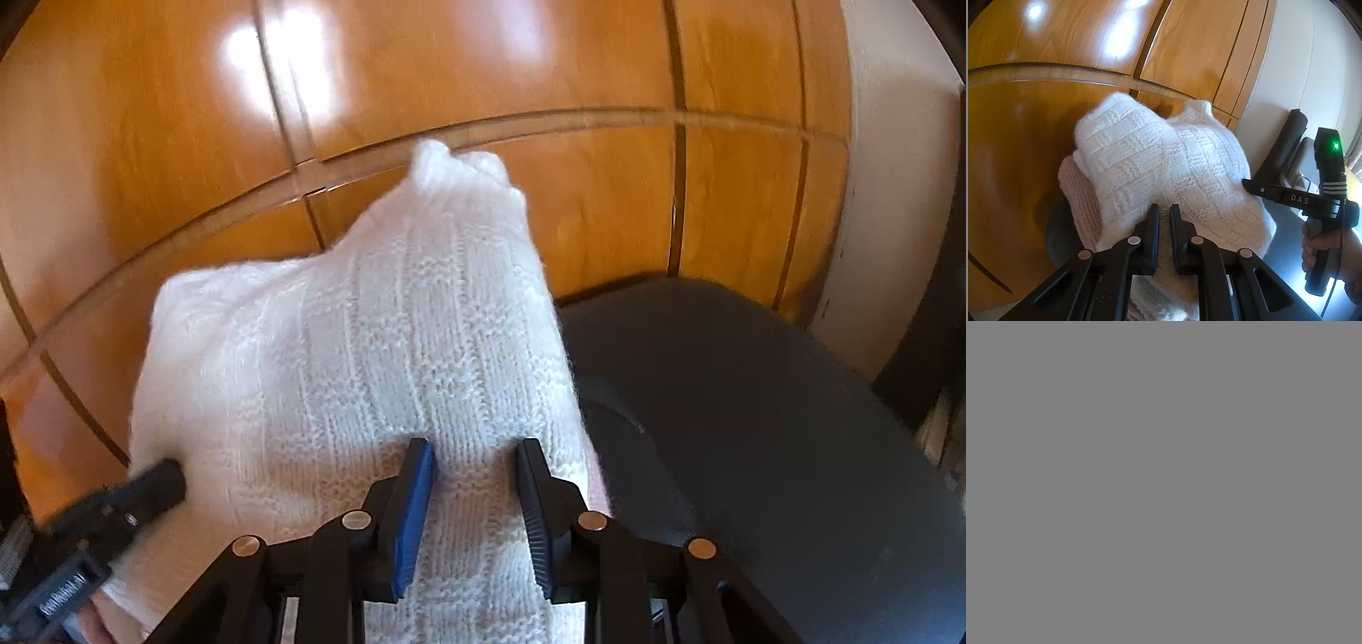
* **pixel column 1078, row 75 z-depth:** 7.4 inches
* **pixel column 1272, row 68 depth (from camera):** 33.0 inches
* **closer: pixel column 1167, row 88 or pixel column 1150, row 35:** Pixel column 1150, row 35
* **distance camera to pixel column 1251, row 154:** 42.4 inches
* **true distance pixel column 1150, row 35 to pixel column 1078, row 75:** 5.9 inches
